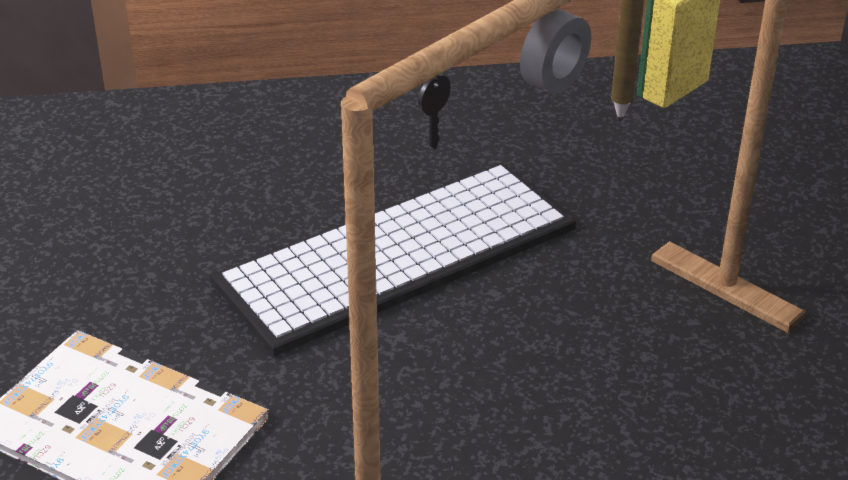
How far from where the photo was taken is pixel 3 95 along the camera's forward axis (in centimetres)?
211.4

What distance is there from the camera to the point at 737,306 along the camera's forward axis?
1.382 metres

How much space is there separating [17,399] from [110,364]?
3.46 inches

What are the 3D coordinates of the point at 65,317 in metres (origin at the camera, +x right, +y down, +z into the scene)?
(-0.347, 0.075, 1.365)

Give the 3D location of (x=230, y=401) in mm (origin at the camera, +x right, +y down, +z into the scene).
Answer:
(-173, 144, 1259)

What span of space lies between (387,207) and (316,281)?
143 millimetres

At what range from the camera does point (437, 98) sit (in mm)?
898

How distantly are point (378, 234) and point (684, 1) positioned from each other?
471 mm

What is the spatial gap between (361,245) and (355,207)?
0.098ft

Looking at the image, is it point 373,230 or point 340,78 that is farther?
point 340,78

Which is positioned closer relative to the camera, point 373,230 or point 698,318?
point 373,230

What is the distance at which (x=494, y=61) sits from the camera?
9.918 feet

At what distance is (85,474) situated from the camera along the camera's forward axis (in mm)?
1189

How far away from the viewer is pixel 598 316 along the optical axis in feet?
4.492

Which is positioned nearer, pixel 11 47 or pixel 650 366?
pixel 650 366

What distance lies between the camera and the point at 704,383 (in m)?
1.296

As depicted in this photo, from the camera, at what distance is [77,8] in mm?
2043
